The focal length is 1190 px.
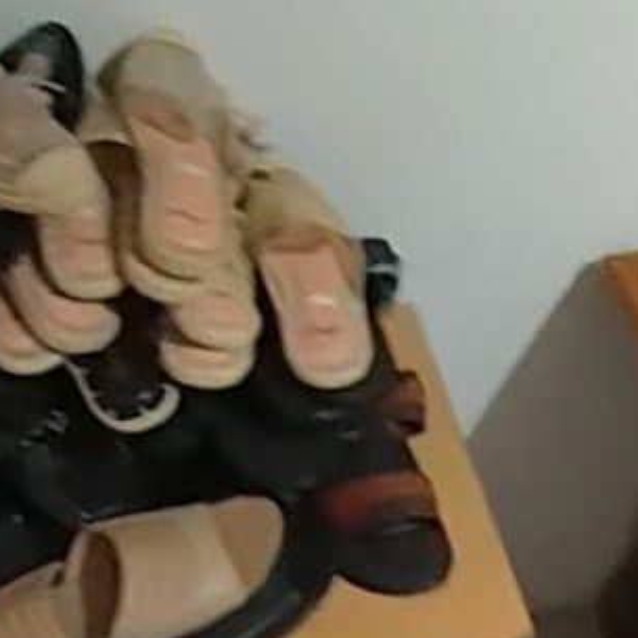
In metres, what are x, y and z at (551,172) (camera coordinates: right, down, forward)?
(0.226, -0.142, 1.174)

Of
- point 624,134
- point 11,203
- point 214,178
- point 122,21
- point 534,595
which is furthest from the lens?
point 534,595

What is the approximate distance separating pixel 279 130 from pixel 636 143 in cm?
34.9

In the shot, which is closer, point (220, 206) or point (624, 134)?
point (220, 206)

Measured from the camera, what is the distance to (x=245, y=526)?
2.835 ft

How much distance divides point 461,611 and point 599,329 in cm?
45.6

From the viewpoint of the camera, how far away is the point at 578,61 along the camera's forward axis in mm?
1079

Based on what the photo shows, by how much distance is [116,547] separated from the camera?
2.771 feet

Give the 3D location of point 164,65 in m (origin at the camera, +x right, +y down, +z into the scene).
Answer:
(-0.116, -0.189, 0.889)

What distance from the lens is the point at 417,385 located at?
3.421 ft

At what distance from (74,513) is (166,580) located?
0.374ft

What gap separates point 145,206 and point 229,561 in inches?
10.22

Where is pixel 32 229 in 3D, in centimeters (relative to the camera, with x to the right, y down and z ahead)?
(-19.2, -6.0, 79.4)

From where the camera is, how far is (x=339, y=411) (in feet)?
2.962

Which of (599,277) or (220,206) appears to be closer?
(220,206)

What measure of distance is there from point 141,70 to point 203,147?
72 millimetres

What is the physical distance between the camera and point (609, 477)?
1.458 m

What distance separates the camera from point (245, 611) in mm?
876

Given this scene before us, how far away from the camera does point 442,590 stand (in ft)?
3.153

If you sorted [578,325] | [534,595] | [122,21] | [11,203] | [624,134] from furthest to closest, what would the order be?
1. [534,595]
2. [578,325]
3. [624,134]
4. [122,21]
5. [11,203]

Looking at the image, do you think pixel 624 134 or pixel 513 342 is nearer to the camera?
pixel 624 134

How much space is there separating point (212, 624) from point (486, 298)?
557 millimetres

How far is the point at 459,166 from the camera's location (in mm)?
1157
